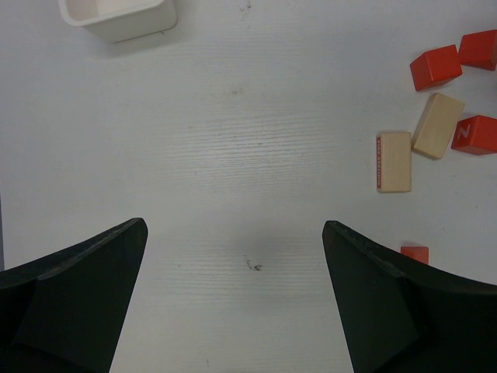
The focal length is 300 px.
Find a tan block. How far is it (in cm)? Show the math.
Position in the image: (439, 120)
Edges: (424, 154), (449, 97)
Apparent size = √((449 − 424)² + (154 − 97)²) = 62 px
Actual size ≈ 6.0 cm
Distance = focal length × actual size ÷ apparent size = 300 × 6.0 ÷ 62 = 29.0 cm
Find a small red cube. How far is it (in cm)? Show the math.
Position in the image: (437, 66)
Edges: (431, 51), (440, 85)
Apparent size = √((440 − 431)² + (85 − 51)²) = 35 px
Actual size ≈ 3.3 cm
Distance = focal length × actual size ÷ apparent size = 300 × 3.3 ÷ 35 = 28.3 cm
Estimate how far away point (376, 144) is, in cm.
31.3
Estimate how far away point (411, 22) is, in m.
0.308
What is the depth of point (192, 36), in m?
0.323
